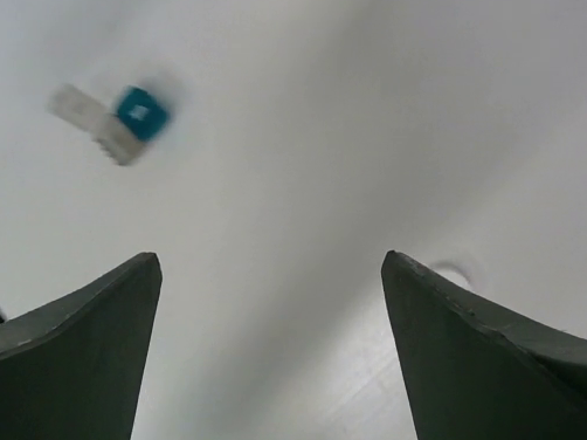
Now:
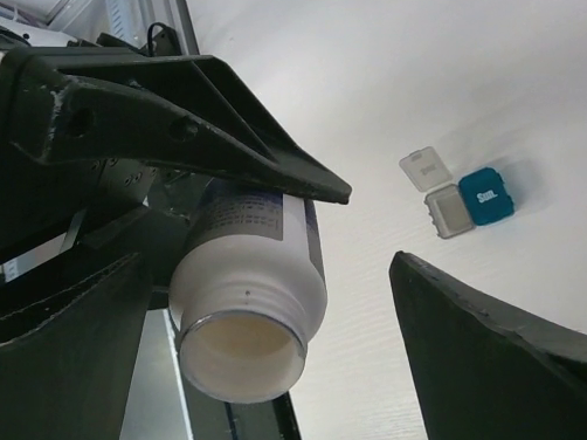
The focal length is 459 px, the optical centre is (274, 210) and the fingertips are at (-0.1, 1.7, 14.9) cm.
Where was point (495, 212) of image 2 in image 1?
[153, 124]
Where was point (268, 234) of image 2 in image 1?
out of view
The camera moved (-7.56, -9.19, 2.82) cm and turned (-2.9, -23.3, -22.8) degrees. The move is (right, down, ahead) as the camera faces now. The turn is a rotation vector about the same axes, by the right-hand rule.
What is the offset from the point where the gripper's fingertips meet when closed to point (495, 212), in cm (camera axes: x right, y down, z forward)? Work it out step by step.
Match in image 1: (153, 124)
Lens distortion: small
Without the rotation = (153, 124) rotated by (2.9, 23.3, 22.8) degrees = (385, 97)
Disparity in y = 97 - 212 = -115 px
Pixels from centre = 97 - 210 = -113 px
Depth = (focal length · move down - pixels from centre · move ahead) / disparity = (459 · (-9.19) - (-113) · 2.82) / (-115) = (-4218.21 - (-318.66)) / (-115) = -3899.55 / (-115) = 33.9 cm
Right of the camera ≈ 16.5 cm
Down from the camera ≈ 0.2 cm
Offset = (right, down, depth) - fingertips = (16.5, 0.2, 33.9) - (-0.1, 1.7, 14.9) = (16.6, -1.5, 19.0) cm
Between the fingers? no
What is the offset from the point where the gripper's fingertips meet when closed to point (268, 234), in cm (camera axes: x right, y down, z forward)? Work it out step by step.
Match in image 1: out of view, so can't triangulate
Depth ≈ 13.9 cm
Right of the camera = (x - centre x) · depth / focal length = (268 - 274) · 13.9 / 459 = -0.2 cm
Down from the camera = (y - centre y) · depth / focal length = (234 - 210) · 13.9 / 459 = 0.7 cm
Offset = (right, down, depth) - fingertips = (-0.2, 0.7, 13.9) - (-0.1, 1.7, 14.9) = (-0.1, -1.0, -1.0) cm
Between the fingers? maybe
